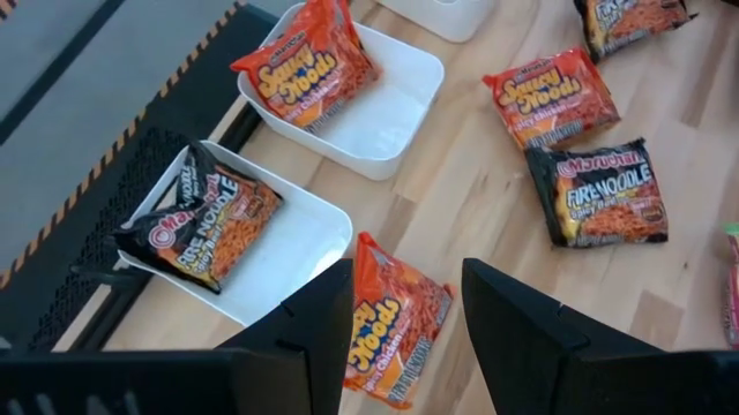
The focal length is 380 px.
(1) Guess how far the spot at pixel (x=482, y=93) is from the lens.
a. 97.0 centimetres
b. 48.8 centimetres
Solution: b
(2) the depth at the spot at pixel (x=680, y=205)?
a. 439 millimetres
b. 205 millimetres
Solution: a
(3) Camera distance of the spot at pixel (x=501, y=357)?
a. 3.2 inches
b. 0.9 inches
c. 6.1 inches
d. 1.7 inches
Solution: a
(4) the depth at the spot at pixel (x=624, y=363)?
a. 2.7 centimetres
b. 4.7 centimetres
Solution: b
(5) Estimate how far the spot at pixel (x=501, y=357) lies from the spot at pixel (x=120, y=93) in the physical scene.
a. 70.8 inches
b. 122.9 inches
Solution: a
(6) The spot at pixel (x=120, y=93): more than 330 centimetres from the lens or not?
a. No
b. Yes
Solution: a
